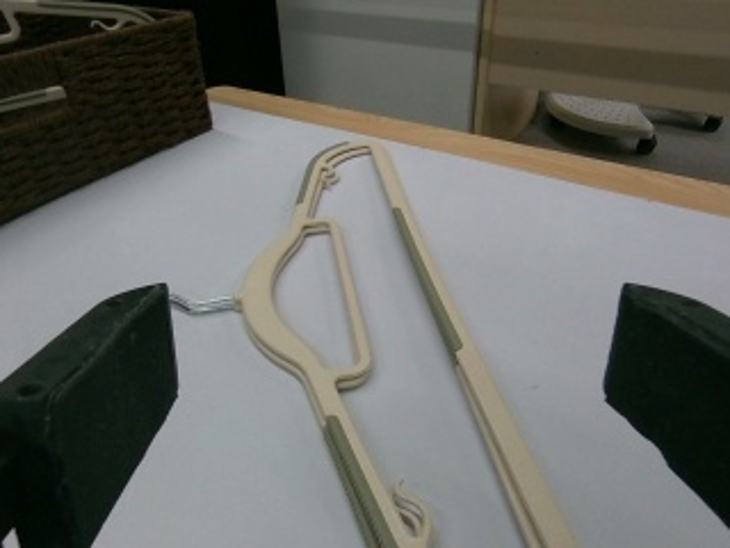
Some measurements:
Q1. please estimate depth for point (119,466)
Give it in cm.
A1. 7.2 centimetres, roughly.

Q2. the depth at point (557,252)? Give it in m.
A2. Looks like 0.344 metres.

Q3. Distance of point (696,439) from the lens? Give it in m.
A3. Roughly 0.078 metres from the viewpoint.

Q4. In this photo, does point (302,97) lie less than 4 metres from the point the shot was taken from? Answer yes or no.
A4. yes

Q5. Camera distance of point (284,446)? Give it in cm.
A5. About 23.5 centimetres.

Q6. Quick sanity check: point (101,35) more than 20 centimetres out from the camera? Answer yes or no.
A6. yes

